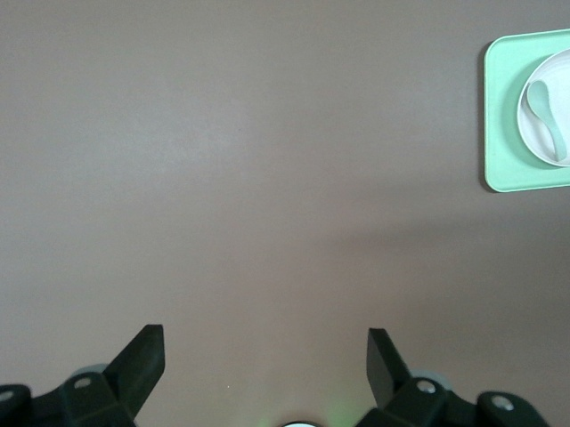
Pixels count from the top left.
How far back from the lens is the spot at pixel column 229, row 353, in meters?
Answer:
Looks like 0.691 meters.
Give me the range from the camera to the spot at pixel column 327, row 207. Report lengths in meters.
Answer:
Depth: 0.640 meters.
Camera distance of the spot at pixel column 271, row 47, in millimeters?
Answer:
It's roughly 596 millimeters from the lens.
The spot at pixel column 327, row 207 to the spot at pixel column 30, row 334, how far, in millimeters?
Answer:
Best guess: 647 millimeters.
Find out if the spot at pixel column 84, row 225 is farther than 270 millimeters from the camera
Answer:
Yes
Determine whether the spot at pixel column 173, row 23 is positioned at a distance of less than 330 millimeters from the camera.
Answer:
No
